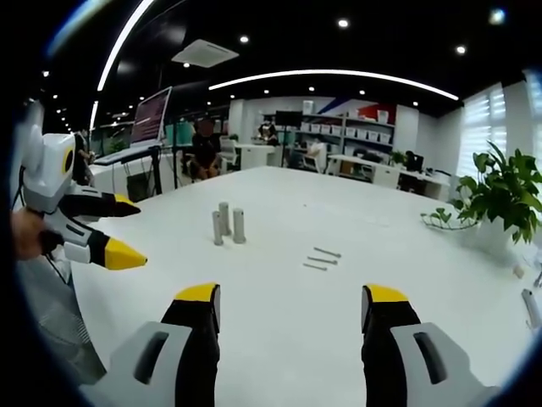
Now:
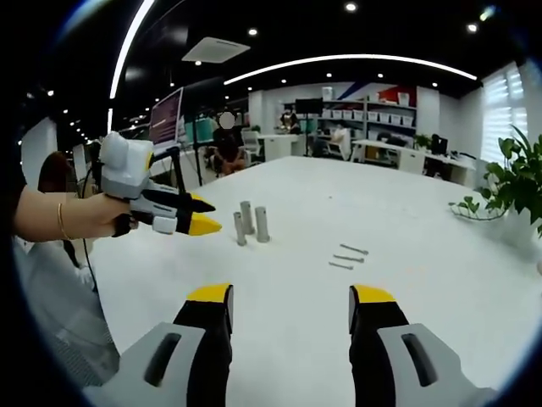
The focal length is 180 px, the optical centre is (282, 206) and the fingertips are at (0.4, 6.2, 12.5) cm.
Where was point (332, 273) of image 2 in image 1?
[307, 274]
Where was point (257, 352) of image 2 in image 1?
[243, 351]
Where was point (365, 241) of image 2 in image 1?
[338, 245]
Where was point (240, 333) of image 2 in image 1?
[223, 331]
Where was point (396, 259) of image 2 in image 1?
[369, 262]
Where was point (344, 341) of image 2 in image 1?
[328, 340]
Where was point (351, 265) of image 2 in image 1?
[325, 267]
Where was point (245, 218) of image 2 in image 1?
[223, 219]
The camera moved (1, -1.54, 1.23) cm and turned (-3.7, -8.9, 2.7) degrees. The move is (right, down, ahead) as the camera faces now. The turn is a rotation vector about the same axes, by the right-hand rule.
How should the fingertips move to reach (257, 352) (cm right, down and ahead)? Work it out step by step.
In image 1: (243, 351)
Lens distortion: too large to triangulate
Depth ≈ 14.2 cm
Right of the camera ≈ -2.6 cm
Down from the camera ≈ 15.3 cm
From the fingertips = (right, down, depth) - fingertips = (-2.6, 15.3, 14.2) - (0.4, 6.2, 12.5) = (-3.0, 9.1, 1.7) cm
Between the fingers? no
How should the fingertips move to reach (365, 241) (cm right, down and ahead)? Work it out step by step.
In image 1: (338, 245)
Lens distortion: small
Without the rotation = (338, 245) rotated by (3.7, 8.9, -2.7) degrees = (371, 232)
Shift in y = 232 - 241 = -9 px, too small to triangulate
Depth ≈ 31.4 cm
Right of the camera ≈ 15.9 cm
Down from the camera ≈ 6.6 cm
From the fingertips = (right, down, depth) - fingertips = (15.9, 6.6, 31.4) - (0.4, 6.2, 12.5) = (15.5, 0.4, 18.9) cm
Between the fingers? no
